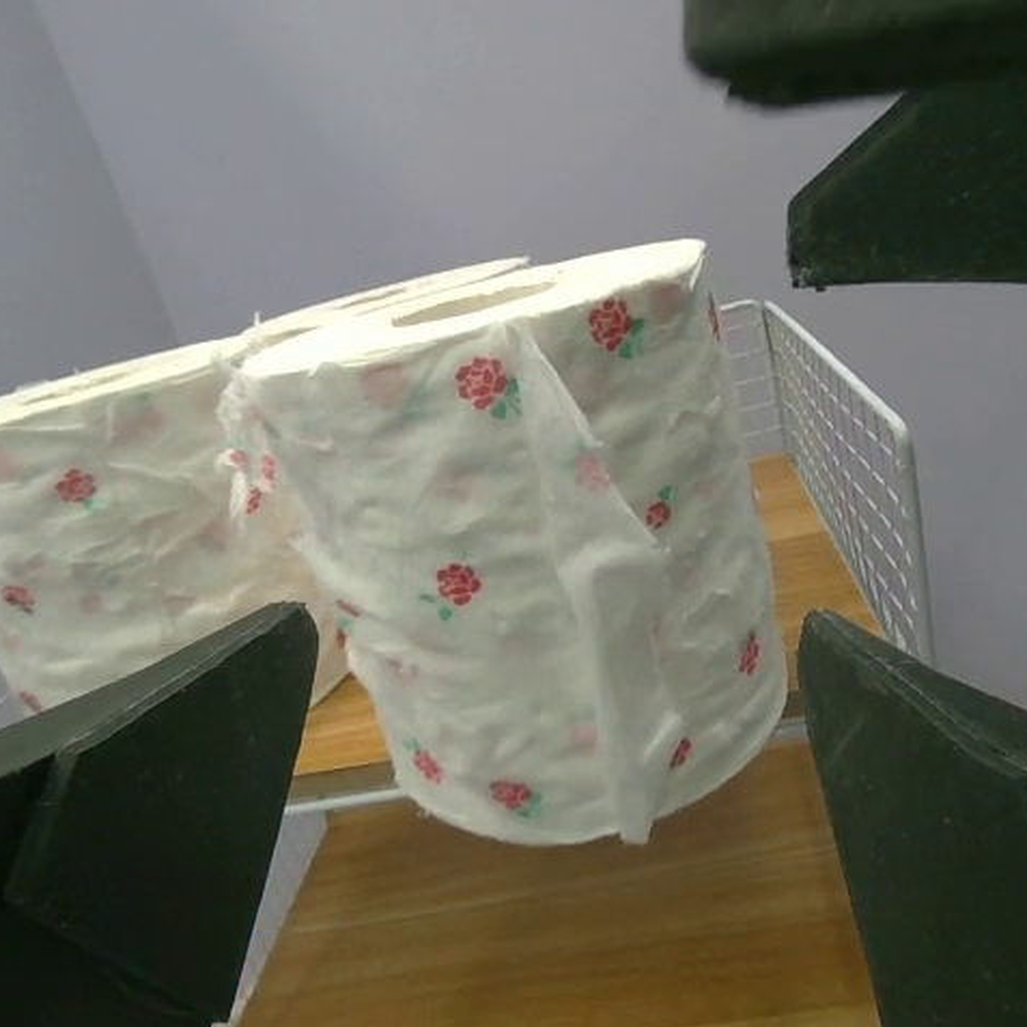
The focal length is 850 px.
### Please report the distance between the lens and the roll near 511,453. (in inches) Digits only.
6.2

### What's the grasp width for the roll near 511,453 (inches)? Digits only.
3.8

